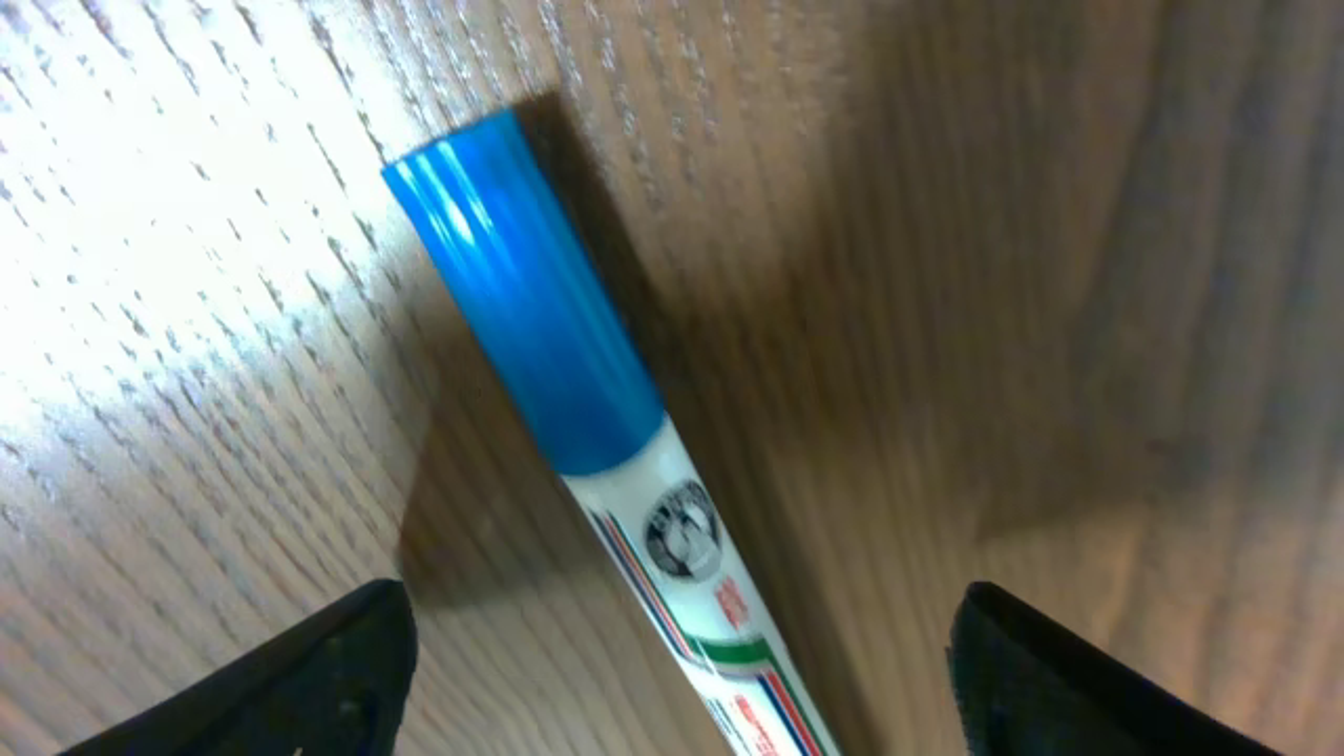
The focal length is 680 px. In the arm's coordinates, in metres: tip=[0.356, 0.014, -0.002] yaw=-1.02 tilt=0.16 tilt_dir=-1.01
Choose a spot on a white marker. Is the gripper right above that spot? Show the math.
White marker: pixel (469, 185)
Going straight down, the gripper lands at: (670, 620)
Offset right in the picture ≈ -0.019 m
Offset up in the picture ≈ 0.060 m
Picture right, in the arm's axes = (cos(yaw), sin(yaw)) = (cos(-1.02), sin(-1.02)) = (0.523, -0.852)
Picture up, in the arm's axes = (-sin(yaw), cos(yaw)) = (0.852, 0.523)
Move = offset right * picture right + offset up * picture up = -0.019 * (0.523, -0.852) + 0.060 * (0.852, 0.523) = (0.041, 0.048) m
Goal = tip + move = (0.356, 0.014) + (0.041, 0.048) = (0.397, 0.062) m
Length of the move = sqrt(0.041^2 + 0.048^2) = 0.063 m
Lined up (within 0.02 m)? 0.063 >= 0.02, so no
